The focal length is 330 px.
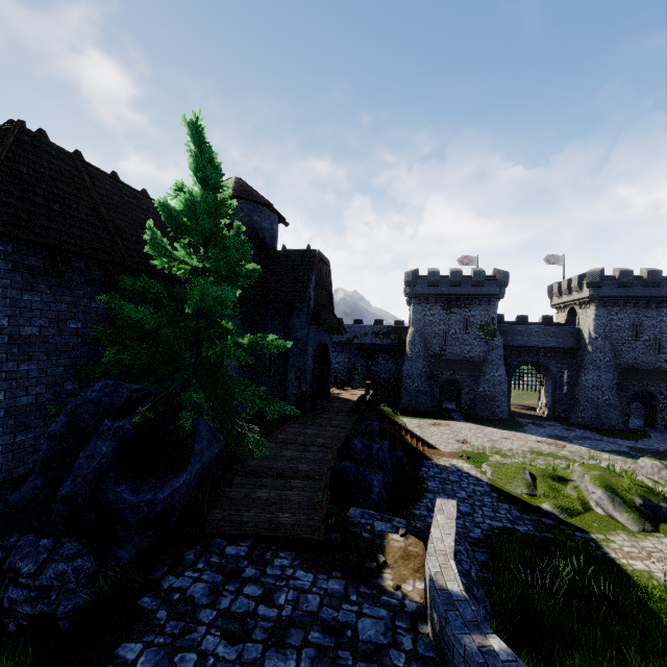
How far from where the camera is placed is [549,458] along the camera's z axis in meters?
24.3

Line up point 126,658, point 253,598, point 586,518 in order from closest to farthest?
1. point 126,658
2. point 253,598
3. point 586,518

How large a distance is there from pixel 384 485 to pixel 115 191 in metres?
13.9

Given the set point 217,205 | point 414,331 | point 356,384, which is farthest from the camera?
point 356,384

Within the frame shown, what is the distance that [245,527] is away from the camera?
7.12 meters

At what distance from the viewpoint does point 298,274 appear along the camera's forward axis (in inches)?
709

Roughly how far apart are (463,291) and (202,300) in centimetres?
3711

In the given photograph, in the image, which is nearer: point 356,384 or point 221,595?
point 221,595

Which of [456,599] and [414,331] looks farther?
[414,331]

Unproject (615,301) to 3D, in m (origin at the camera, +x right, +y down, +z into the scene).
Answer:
(30.85, -3.48, 36.50)

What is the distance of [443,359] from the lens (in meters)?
40.2

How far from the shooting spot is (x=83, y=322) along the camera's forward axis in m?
8.40

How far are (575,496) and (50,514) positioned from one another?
654 inches

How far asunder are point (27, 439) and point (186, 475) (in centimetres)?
408

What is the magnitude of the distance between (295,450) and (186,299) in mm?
6622

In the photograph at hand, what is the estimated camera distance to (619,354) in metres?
36.7

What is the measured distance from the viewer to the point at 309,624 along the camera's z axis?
4859mm

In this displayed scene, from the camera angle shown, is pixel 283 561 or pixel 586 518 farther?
pixel 586 518

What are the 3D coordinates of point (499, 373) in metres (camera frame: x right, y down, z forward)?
(19.28, 4.65, 38.69)

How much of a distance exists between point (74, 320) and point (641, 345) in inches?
1919

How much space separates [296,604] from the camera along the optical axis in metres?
5.20

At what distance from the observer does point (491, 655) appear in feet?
12.6

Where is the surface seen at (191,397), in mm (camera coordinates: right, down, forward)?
(-2843, 1281, 6664)
